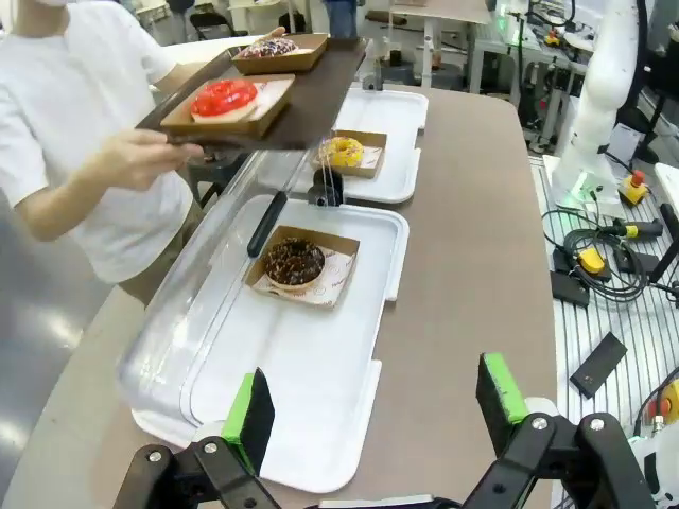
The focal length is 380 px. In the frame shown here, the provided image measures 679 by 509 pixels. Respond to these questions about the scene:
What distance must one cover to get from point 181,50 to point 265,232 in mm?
1708

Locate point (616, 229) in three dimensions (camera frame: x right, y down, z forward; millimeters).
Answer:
(695, -76, 782)

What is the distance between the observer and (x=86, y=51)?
1.539ft

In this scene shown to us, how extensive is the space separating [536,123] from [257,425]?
2898mm

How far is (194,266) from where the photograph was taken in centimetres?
40.6

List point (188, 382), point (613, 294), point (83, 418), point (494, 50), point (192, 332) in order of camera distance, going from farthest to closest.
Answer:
point (494, 50), point (83, 418), point (613, 294), point (192, 332), point (188, 382)

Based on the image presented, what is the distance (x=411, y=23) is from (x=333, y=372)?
16.084ft

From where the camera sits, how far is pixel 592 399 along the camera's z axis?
22.21 inches

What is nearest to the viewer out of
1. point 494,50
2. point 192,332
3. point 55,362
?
point 192,332

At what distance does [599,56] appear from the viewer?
0.650 m

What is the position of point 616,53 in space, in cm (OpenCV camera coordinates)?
(61.2, -45.4, 59.4)

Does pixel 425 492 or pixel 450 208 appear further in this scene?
pixel 450 208

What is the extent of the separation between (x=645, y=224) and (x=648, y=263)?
0.118 metres

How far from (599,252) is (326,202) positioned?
0.671 meters

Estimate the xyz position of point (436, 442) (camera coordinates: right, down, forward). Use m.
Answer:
(0.120, 0.224, 0.426)

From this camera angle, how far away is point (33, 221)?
0.432 metres

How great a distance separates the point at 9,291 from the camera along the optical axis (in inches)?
69.36

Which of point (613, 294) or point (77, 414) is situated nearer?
point (613, 294)

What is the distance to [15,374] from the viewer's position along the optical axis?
1397 mm

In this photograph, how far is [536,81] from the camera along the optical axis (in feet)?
7.501

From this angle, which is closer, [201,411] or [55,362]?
[201,411]

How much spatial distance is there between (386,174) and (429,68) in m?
1.713

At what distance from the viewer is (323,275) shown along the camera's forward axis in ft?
1.901
